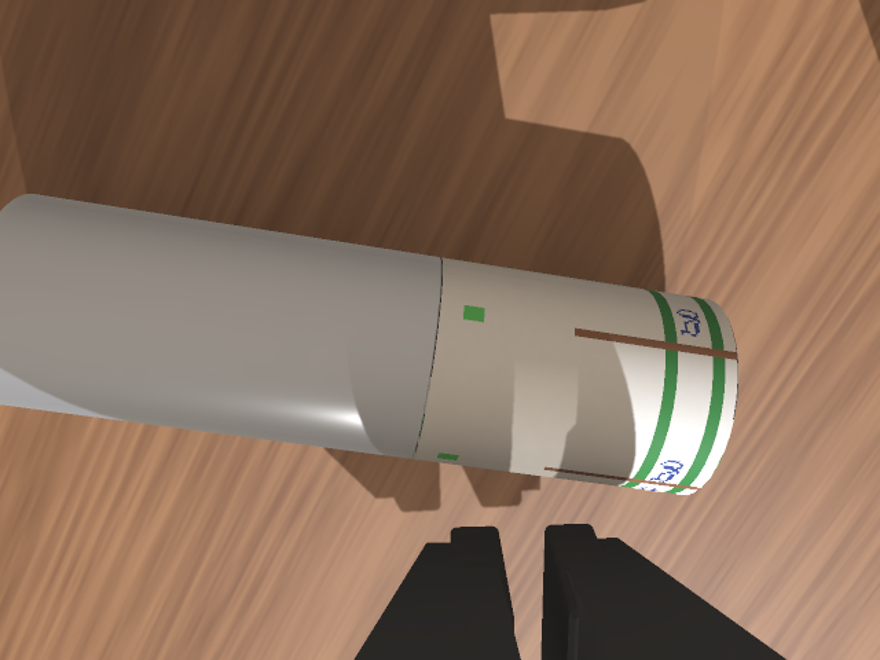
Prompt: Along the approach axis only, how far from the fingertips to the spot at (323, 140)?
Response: 1.4 cm.

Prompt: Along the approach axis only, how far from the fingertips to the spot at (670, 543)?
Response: 1.3 cm.

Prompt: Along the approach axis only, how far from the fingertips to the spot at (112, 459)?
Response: 1.2 cm.

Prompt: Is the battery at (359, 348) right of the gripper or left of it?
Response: Left.

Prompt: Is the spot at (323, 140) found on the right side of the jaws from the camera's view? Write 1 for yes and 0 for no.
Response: 0

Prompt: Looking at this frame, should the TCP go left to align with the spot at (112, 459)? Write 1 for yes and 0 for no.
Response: 1

